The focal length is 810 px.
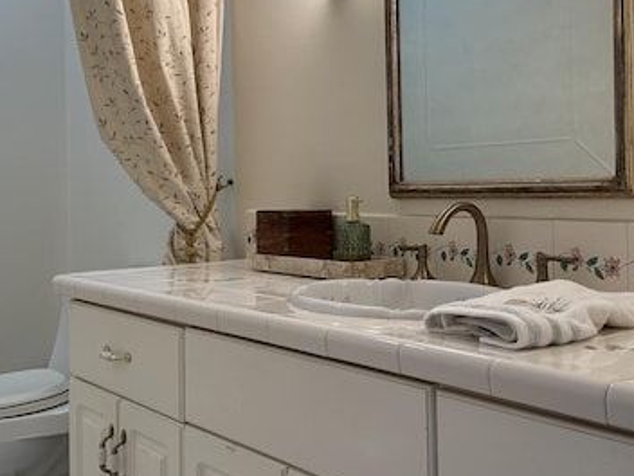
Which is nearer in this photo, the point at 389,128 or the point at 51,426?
the point at 389,128

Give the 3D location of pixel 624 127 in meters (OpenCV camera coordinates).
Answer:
(0.54, -0.19, 1.38)

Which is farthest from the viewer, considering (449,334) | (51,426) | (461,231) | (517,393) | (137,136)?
(51,426)

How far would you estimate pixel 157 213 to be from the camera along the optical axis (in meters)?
2.78

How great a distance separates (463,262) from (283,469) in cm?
62

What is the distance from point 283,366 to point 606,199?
0.65 meters

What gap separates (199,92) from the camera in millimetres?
2228

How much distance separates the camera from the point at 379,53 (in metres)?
1.90

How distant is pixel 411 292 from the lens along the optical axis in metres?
1.66

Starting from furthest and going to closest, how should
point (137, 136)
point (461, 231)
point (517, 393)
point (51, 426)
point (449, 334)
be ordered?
point (51, 426), point (137, 136), point (461, 231), point (449, 334), point (517, 393)

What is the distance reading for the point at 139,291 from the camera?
166 centimetres

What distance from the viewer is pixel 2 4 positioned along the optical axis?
3172mm

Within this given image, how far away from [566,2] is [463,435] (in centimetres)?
87

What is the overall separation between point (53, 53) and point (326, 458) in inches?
102

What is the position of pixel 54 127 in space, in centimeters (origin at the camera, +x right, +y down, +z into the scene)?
(-106, -45, 332)

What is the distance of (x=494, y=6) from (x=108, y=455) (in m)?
1.25

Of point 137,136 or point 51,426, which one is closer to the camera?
point 137,136

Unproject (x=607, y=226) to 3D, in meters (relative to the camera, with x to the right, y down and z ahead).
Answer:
(0.52, -0.02, 1.43)

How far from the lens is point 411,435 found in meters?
1.08

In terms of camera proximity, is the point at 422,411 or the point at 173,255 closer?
the point at 422,411

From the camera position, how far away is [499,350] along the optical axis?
99 cm

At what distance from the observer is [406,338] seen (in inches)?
43.5

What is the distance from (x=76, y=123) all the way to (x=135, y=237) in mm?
696
